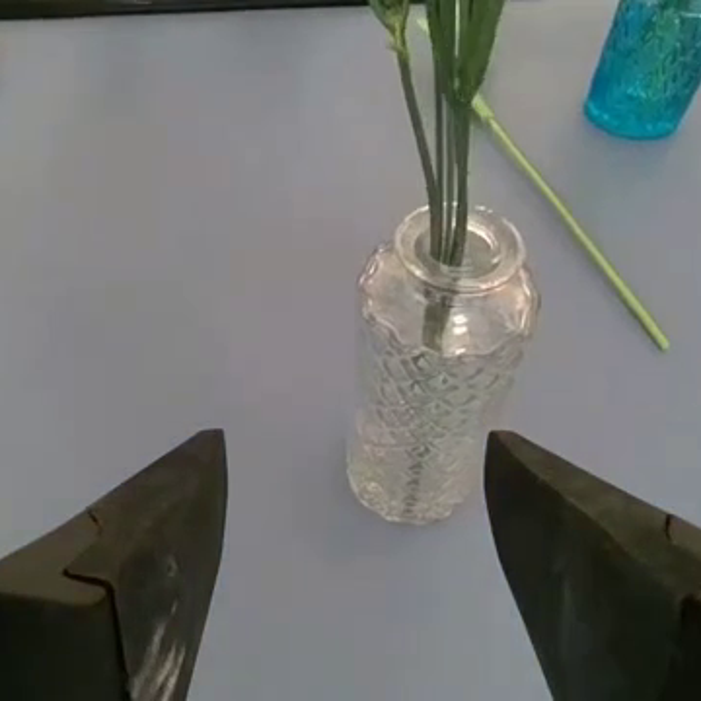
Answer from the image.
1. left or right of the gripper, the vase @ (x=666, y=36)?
Right.
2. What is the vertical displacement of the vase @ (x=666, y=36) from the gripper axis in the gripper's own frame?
Up: 102 mm.
